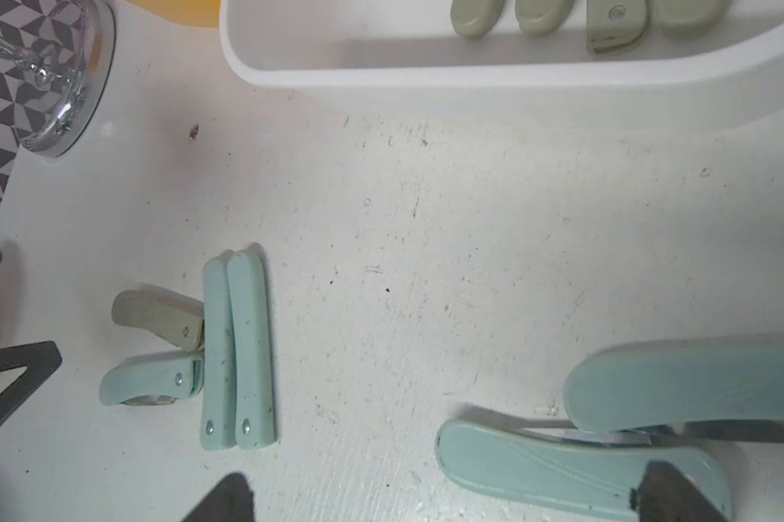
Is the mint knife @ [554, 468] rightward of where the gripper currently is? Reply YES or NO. YES
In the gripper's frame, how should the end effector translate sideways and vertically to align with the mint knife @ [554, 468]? right 45 mm and down 59 mm
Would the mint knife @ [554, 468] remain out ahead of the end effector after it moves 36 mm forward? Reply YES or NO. YES
